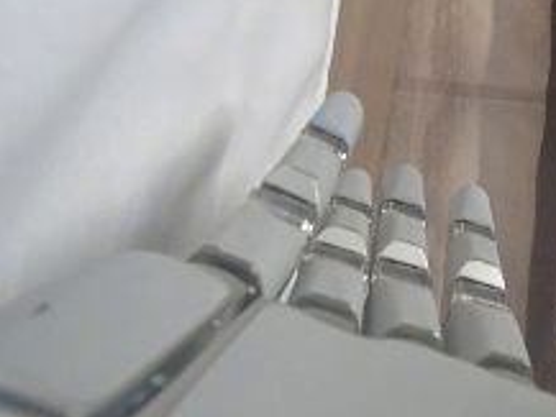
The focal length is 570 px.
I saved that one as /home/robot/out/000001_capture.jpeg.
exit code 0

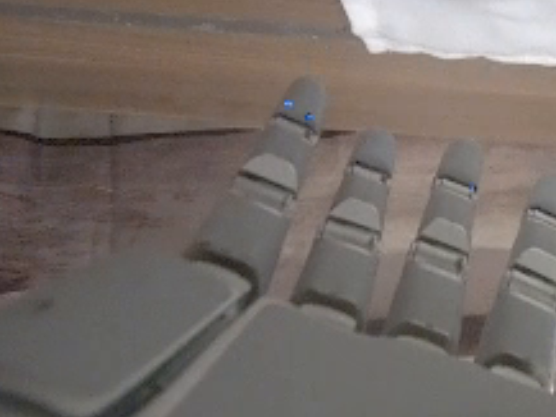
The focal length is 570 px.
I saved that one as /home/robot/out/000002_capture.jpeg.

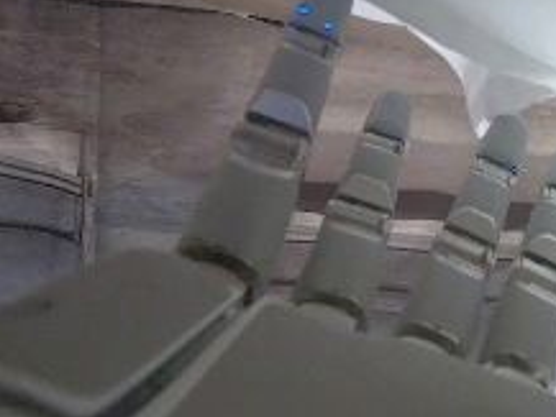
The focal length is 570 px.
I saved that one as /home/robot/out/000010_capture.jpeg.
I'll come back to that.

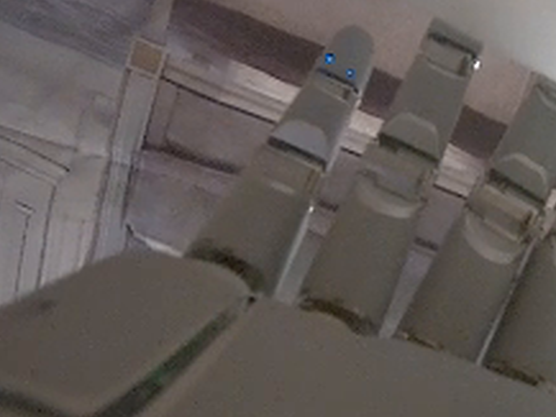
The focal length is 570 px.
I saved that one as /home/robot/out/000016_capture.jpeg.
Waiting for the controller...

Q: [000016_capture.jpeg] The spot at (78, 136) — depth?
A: I'd say 54.7 cm.
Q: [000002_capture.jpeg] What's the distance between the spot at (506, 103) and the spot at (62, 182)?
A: 45.1 cm
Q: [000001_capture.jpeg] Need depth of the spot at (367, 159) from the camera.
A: 47.6 cm or so.
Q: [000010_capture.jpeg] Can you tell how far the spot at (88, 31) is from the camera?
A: I'd estimate 76.3 cm.
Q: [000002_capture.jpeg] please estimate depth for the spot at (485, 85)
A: It's 34.4 cm away.
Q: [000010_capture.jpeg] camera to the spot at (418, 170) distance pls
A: 67.2 cm or so.
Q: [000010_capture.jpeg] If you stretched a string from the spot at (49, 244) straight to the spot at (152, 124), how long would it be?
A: Straight line: 18.8 cm.
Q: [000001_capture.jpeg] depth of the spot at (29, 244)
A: About 13.9 cm from the camera.
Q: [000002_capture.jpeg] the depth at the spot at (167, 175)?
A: Somewhere near 61.8 cm.
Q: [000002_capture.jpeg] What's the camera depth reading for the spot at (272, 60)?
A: Estimated at 35.7 cm.
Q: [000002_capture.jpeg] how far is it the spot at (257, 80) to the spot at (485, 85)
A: Roughly 15.5 cm.
